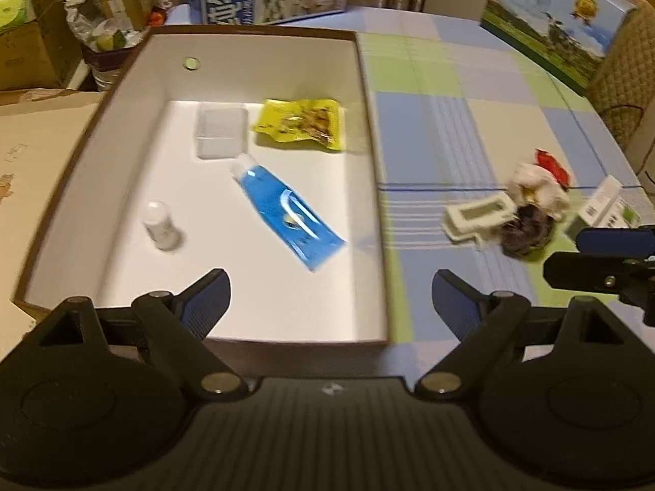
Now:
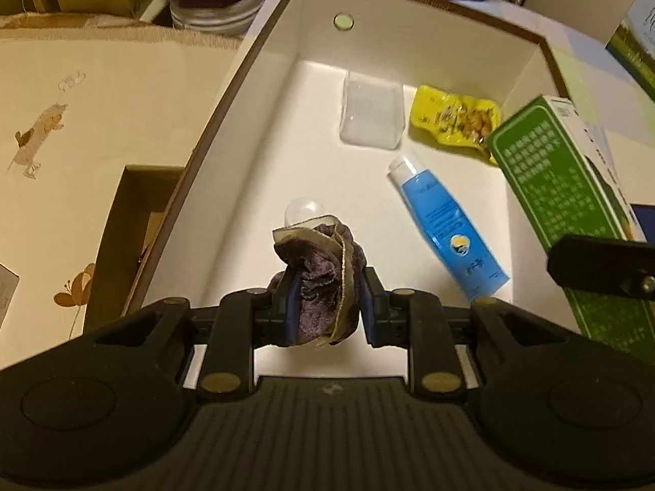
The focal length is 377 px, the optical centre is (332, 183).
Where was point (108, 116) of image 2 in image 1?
[48, 178]
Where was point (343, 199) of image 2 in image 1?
[198, 201]
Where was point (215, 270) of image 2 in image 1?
[107, 266]
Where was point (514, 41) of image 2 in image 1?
[328, 43]
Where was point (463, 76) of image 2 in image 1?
[298, 84]
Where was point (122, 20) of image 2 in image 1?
[52, 91]
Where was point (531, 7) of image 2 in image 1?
[431, 5]
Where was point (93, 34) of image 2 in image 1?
[28, 107]
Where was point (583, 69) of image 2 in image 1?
[447, 50]
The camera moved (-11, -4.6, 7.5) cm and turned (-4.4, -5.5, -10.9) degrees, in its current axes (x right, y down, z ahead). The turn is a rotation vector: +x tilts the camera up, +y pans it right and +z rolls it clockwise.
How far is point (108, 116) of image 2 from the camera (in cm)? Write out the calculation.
In image 1: (48, 178)
Lens distortion: too large to triangulate
Estimated depth ≈ 65.7 cm
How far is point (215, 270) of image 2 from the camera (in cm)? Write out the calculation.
In image 1: (107, 266)
Lens distortion: too large to triangulate
Estimated depth ≈ 25.4 cm
